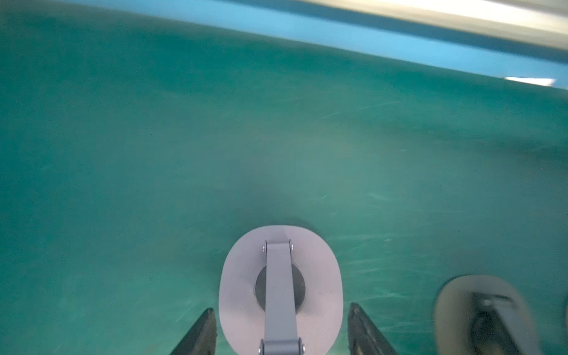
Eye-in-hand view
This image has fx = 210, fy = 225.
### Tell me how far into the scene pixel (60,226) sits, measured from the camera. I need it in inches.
Roughly 5.6 inches

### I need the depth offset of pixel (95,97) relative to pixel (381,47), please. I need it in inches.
Roughly -1.5 inches

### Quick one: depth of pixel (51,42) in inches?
Roughly 7.3 inches

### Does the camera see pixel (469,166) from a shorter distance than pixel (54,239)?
No

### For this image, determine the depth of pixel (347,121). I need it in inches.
Roughly 7.6 inches

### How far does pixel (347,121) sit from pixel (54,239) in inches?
Roughly 9.5 inches

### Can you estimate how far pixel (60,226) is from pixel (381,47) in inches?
Roughly 11.8 inches

